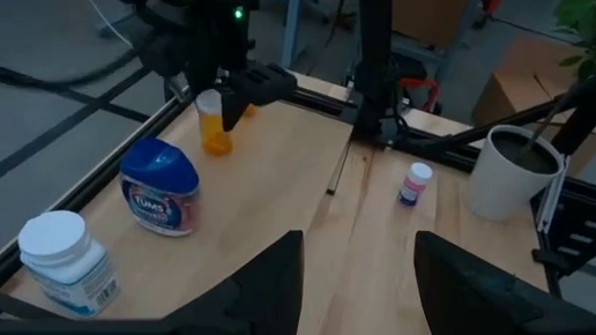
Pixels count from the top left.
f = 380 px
Determine whether the white bottle located at (65, 259) is wider than 10 centimetres. Format: JSON
=> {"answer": false}
How much distance separates the camera from the white bottle located at (65, 259)? (Unit: centimetres) Format: JSON
=> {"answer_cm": 25.7}
